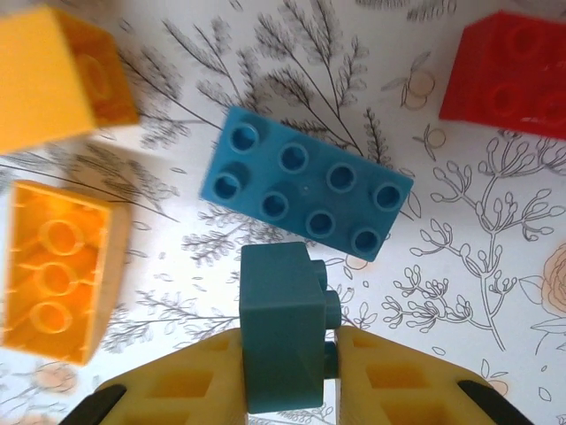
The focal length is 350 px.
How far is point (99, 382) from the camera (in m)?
0.16
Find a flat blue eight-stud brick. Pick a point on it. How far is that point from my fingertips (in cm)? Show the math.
Where the fingertips would meet: pixel (290, 343), depth ≈ 9.3 cm
Flat blue eight-stud brick: pixel (305, 181), depth ≈ 11.0 cm
Forward = object depth - fingertip depth = 11.0 - 9.3 = 1.7 cm
Right of the fingertips ≈ 0.5 cm
Down from the fingertips ≈ -4.5 cm
Distance = sqrt(forward^2 + right^2 + down^2) = sqrt(1.7^2 + 0.5^2 + (-4.5)^2) = 4.8 cm
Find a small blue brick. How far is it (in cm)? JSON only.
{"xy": [283, 328], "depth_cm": 7.4}
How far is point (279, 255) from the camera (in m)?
0.10
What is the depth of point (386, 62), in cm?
11.9
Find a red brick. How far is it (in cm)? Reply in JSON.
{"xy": [517, 74], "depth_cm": 10.2}
